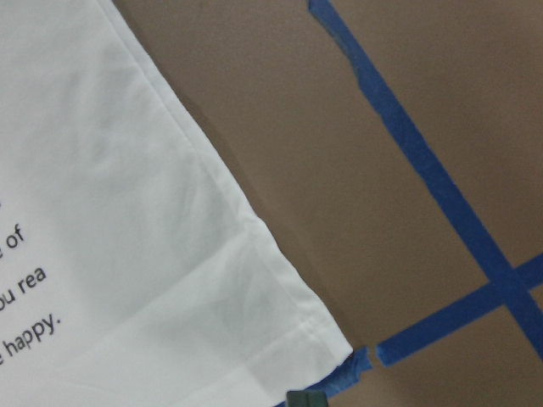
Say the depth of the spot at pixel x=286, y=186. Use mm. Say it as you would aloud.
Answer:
One hundred seventy-four millimetres.
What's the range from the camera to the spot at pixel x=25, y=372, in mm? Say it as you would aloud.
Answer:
One hundred ninety-seven millimetres.
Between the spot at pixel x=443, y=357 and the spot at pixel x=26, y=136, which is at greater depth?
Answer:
The spot at pixel x=26, y=136.
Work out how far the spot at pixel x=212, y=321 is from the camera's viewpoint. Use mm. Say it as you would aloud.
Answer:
One hundred seventy-eight millimetres.
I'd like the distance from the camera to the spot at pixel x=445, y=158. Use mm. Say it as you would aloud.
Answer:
One hundred sixty-one millimetres.
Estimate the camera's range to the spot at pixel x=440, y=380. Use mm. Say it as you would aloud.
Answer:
One hundred sixty millimetres.
